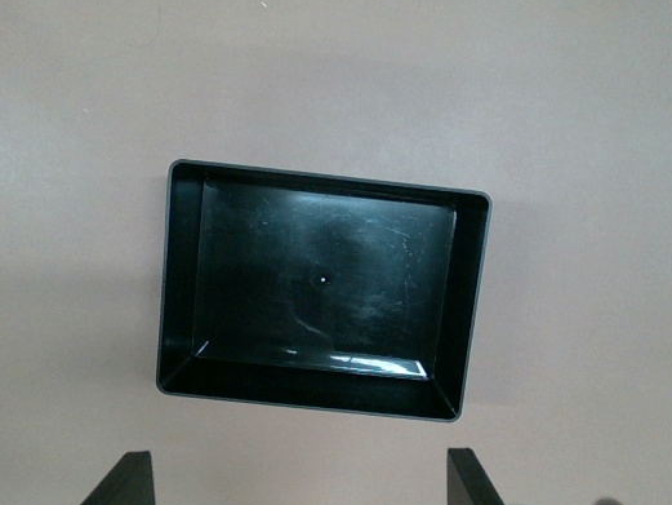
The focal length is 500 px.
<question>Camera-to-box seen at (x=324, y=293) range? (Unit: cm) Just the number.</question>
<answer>60.7</answer>
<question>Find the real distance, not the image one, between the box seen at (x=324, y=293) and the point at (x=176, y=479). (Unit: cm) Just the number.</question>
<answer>31.2</answer>
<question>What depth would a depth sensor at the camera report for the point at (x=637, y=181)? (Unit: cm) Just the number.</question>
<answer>59.1</answer>
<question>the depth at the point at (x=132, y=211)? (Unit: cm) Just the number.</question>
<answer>59.9</answer>
